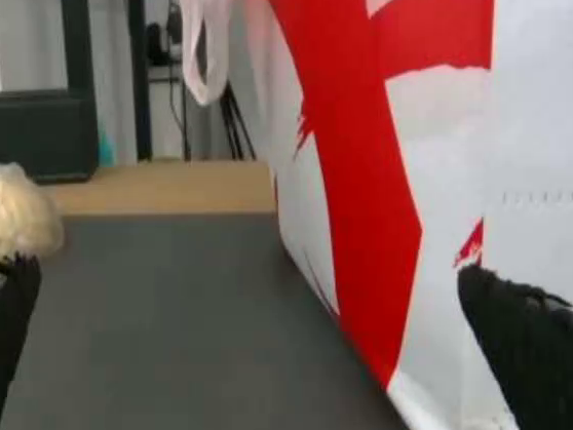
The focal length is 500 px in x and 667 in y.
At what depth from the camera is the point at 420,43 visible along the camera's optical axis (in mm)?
195

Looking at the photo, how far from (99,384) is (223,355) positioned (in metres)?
0.07

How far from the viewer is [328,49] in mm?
230

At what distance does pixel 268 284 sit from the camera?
1.269 ft

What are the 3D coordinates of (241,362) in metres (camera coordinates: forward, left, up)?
(0.293, 0.027, -0.066)

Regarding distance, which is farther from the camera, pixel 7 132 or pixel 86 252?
pixel 7 132

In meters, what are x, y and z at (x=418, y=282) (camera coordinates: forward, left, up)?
(0.212, -0.052, -0.021)

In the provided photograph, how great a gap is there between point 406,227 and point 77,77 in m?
0.85

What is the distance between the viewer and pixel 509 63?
186mm

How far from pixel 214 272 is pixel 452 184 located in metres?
0.24

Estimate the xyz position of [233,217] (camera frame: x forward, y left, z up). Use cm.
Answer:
(53.6, 5.8, -0.2)

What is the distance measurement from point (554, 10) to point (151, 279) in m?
0.30

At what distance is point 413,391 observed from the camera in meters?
0.22

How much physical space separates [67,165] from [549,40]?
0.64m

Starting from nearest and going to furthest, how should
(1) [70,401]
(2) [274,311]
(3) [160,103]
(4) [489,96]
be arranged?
(4) [489,96] → (1) [70,401] → (2) [274,311] → (3) [160,103]

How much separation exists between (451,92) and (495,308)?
9.1 cm

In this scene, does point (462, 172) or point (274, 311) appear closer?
point (462, 172)

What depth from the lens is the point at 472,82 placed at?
18.8 cm

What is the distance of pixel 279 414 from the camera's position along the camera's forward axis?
0.25 m

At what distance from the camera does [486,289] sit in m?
0.12

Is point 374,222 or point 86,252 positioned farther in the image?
point 86,252

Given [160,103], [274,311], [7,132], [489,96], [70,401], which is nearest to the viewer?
[489,96]

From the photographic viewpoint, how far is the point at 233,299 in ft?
1.20
